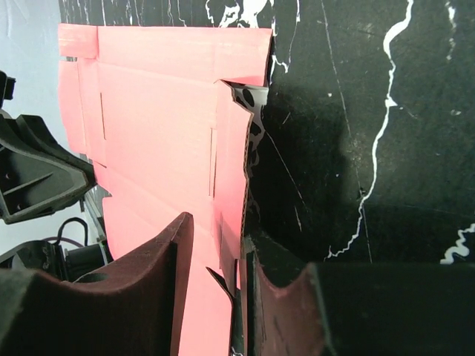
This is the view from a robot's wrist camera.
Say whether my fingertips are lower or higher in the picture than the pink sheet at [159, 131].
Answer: lower
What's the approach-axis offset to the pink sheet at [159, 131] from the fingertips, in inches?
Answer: 2
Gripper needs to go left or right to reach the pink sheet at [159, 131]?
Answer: left
